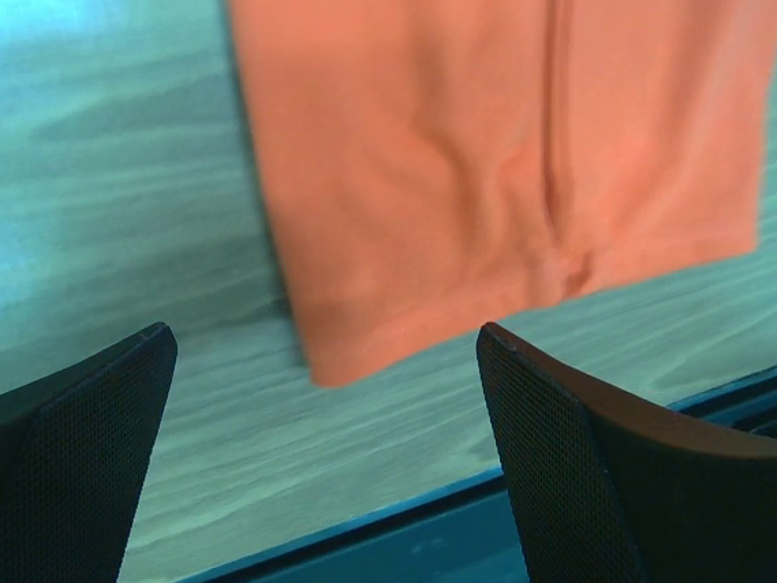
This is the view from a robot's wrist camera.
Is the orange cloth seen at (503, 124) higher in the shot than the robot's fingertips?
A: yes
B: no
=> A
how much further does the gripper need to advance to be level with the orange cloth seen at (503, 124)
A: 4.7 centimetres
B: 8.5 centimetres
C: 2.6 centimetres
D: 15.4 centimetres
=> B
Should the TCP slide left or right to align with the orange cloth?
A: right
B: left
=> A
